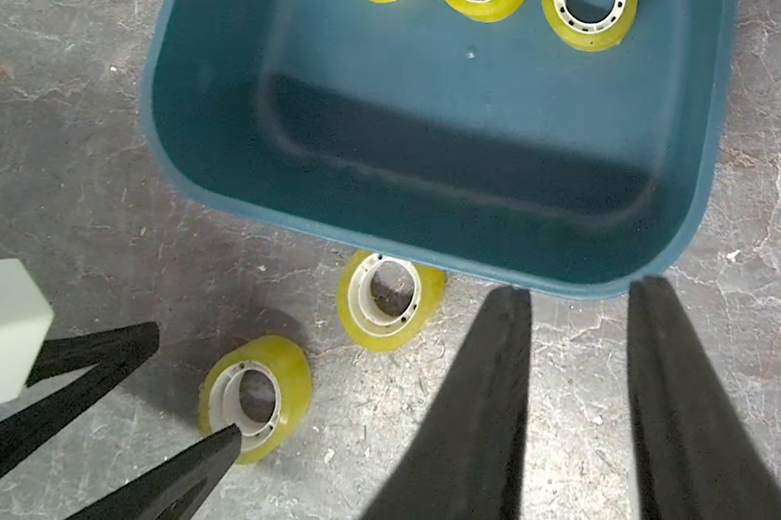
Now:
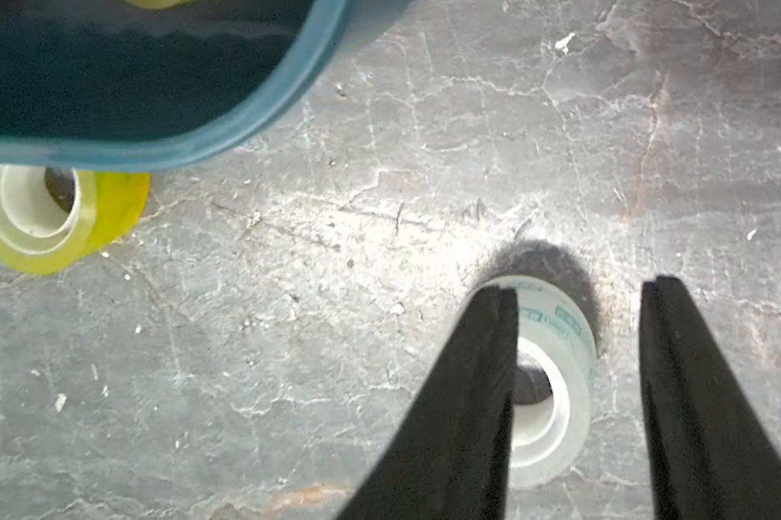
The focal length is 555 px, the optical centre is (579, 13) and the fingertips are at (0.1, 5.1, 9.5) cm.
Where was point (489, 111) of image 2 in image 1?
[681, 290]
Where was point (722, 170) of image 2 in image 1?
out of view
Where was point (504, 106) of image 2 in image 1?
[690, 289]
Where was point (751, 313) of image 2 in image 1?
out of view
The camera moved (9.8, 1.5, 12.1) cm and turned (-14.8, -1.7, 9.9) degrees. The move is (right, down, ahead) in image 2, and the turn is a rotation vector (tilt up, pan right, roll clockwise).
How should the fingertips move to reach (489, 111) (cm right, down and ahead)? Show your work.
Match in image 1: (681, 290)
Lens distortion: small
With the camera's turn undone = (681, 290) rotated by (14.8, 1.7, -9.9) degrees = (720, 109)
Shift in x = 720 - 489 = 231 px
Pixels from centre = 720 - 579 = 141 px
Depth = (focal length * move right - pixels from centre * move ahead) / shift = (555 * 9.8 - 141 * 12.1) / 231 = (5439 - 1706.1) / 231 = 3732.9 / 231 = 16.2 cm
Right of the camera ≈ -2.6 cm
Down from the camera ≈ 2.6 cm
Offset = (right, down, depth) - fingertips = (-2.6, 2.6, 16.2) - (0.1, 5.1, 9.5) = (-2.7, -2.5, 6.7) cm
Between the fingers? no
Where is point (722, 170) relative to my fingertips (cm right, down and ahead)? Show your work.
Match in image 1: out of view, so can't triangulate
Depth by eye ≈ 15.7 cm
Right of the camera ≈ 4.1 cm
Down from the camera ≈ 4.2 cm
Offset = (right, down, depth) - fingertips = (4.1, 4.2, 15.7) - (0.1, 5.1, 9.5) = (4.0, -0.9, 6.2) cm
Between the fingers? no
